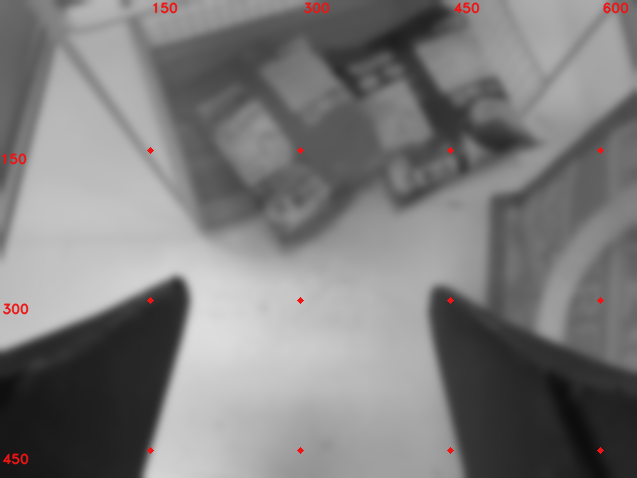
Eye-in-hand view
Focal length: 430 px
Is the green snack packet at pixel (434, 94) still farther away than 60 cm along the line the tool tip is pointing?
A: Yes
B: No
B
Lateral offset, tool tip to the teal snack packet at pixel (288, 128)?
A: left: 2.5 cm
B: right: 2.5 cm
A
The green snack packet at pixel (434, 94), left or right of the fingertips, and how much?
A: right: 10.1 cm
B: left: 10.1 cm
A
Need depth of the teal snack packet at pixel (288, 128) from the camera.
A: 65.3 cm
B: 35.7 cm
B
